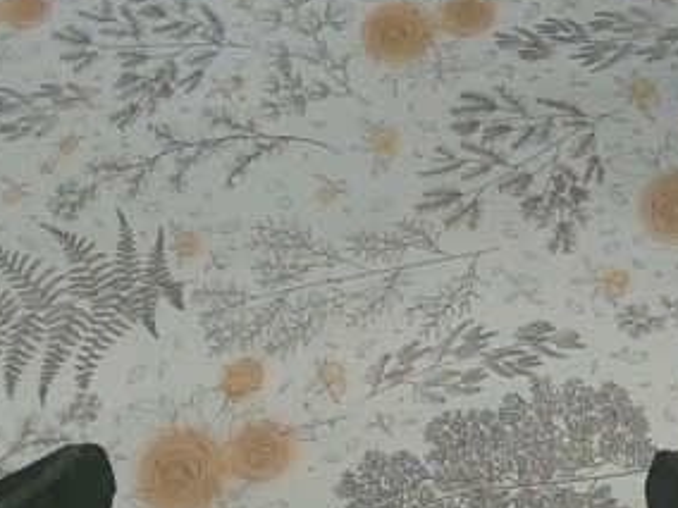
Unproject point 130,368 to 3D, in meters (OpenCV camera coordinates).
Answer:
(-0.106, 0.059, 0.478)

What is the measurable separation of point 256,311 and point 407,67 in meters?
0.158

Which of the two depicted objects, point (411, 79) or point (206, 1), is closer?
point (411, 79)

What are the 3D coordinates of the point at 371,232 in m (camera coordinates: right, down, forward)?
(0.017, -0.010, 0.486)

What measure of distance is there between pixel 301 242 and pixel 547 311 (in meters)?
0.131

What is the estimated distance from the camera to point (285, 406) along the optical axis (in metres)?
0.457

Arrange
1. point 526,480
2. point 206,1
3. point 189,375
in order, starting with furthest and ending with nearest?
point 206,1
point 189,375
point 526,480

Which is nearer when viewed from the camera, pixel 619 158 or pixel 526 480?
pixel 526 480

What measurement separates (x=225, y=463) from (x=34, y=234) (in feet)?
0.557

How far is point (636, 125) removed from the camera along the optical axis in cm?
48.7

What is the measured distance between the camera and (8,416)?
0.478m

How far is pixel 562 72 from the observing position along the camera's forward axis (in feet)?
1.659

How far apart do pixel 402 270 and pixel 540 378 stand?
0.088 meters

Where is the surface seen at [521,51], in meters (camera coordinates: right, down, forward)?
(0.099, -0.108, 0.515)

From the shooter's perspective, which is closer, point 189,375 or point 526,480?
point 526,480

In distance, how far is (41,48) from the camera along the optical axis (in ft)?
1.852

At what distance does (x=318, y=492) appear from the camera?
437 mm

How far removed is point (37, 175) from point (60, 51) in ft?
0.261

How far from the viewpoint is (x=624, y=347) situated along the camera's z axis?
44.2 centimetres

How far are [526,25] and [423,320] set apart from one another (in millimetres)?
178

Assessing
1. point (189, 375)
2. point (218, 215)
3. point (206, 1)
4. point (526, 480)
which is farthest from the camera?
point (206, 1)

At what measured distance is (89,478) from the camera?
0.141 metres

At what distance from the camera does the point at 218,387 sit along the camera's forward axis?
46.6cm
